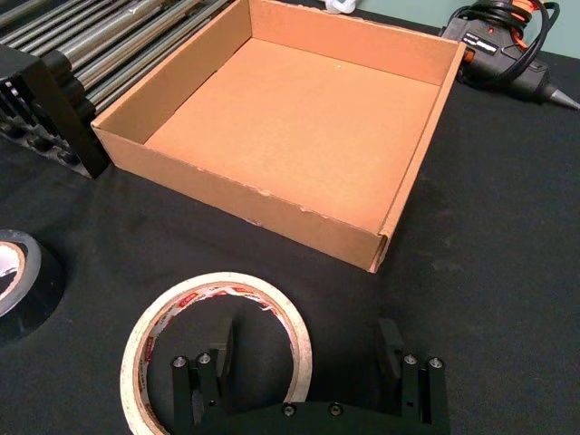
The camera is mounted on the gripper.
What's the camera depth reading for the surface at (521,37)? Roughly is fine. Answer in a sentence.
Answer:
The camera sees the surface at (521,37) at a depth of 28 cm.
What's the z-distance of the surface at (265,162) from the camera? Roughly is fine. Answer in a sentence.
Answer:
Along the camera's viewing axis, the surface at (265,162) is 26 cm out.
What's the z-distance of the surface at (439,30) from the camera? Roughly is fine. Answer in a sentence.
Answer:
Along the camera's viewing axis, the surface at (439,30) is 35 cm out.
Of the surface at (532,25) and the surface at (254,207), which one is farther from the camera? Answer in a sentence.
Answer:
Between the surface at (254,207) and the surface at (532,25), the greater distance from the camera belongs to the surface at (532,25).
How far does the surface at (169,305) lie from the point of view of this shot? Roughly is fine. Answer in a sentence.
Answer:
The camera is separated from the surface at (169,305) by 19 cm.
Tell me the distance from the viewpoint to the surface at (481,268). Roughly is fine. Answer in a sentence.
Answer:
The depth at the surface at (481,268) is 21 cm.
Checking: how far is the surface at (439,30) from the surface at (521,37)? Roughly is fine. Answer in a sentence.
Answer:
The vector from the surface at (439,30) to the surface at (521,37) has a length of 9 cm.
